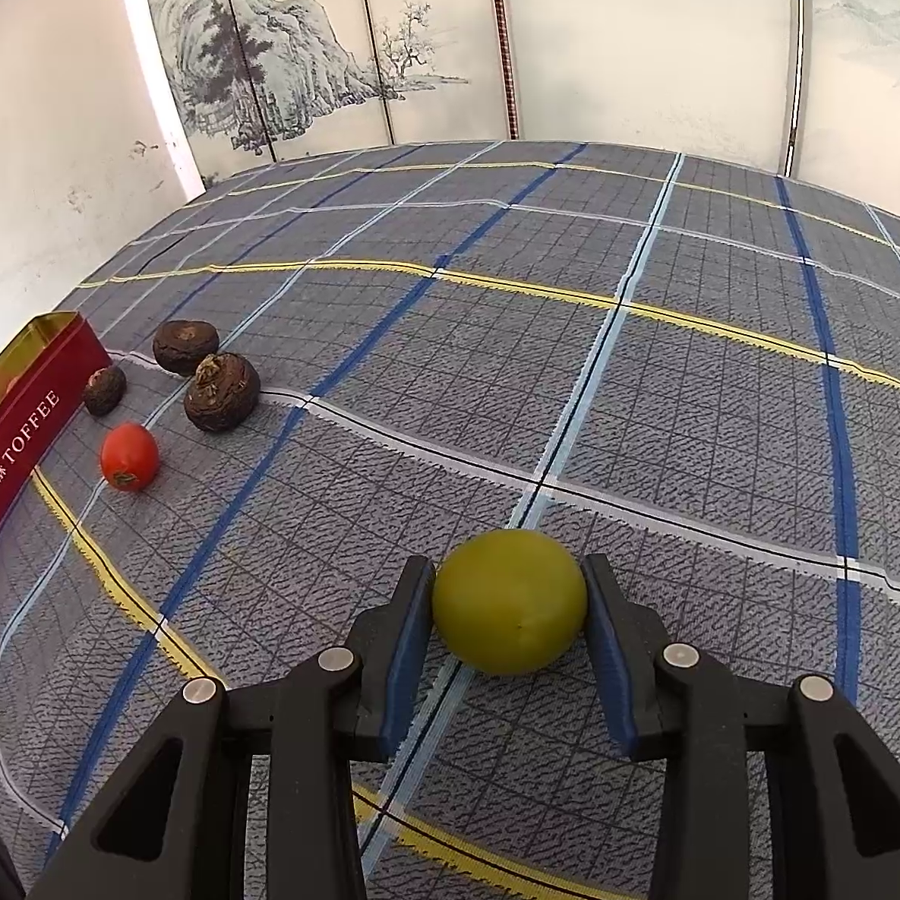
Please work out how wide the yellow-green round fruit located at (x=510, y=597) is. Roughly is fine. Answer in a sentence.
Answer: Width-wise, the yellow-green round fruit located at (x=510, y=597) comes in at 4 cm.
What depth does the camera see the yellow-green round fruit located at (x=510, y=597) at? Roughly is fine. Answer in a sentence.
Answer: From where the picture was taken, the yellow-green round fruit located at (x=510, y=597) is about 10 cm away.
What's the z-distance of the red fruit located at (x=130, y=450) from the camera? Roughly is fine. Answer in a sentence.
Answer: From where the picture was taken, the red fruit located at (x=130, y=450) is about 15 cm away.
